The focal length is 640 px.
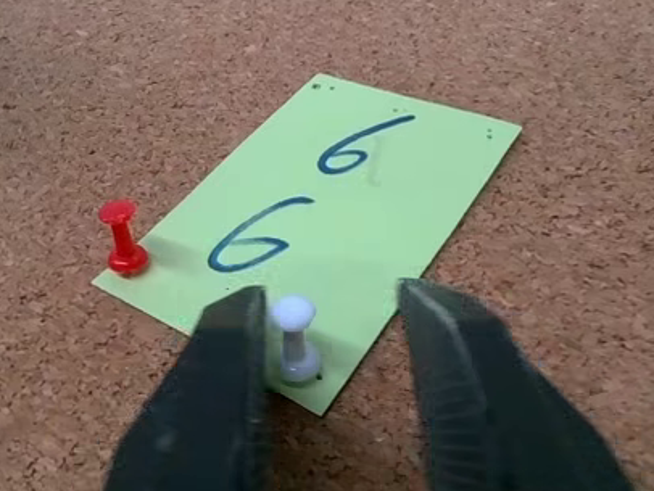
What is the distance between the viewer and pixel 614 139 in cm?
13.6

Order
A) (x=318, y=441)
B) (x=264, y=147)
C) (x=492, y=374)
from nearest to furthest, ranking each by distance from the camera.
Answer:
(x=492, y=374), (x=318, y=441), (x=264, y=147)

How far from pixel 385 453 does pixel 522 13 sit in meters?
0.123

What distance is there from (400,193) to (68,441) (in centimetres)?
7.6

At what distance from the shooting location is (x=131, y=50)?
0.557ft

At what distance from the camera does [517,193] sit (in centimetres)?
12.8

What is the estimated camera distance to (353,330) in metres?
0.110

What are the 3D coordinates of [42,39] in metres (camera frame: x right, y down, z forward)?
(-0.083, -0.060, 0.177)

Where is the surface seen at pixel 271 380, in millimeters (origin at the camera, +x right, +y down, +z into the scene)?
(-9, 22, 104)

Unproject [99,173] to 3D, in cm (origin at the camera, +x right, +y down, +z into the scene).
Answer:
(-5.1, -1.6, 13.9)

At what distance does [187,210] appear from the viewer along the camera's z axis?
130 millimetres

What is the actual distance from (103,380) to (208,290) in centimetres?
2.4

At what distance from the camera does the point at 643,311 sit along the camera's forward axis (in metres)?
0.110

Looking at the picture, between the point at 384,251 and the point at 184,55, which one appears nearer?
the point at 384,251

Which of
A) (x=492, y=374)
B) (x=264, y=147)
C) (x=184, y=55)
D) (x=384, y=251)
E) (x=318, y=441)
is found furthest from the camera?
(x=184, y=55)

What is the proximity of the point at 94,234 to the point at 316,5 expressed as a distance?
94 mm

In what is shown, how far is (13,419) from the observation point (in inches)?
4.00

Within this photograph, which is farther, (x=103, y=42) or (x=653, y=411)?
(x=103, y=42)

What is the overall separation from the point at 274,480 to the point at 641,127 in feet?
0.342

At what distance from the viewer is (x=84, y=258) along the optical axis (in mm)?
123

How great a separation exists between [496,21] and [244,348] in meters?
0.126

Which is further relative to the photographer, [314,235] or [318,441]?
[314,235]

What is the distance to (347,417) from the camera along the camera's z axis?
100 mm
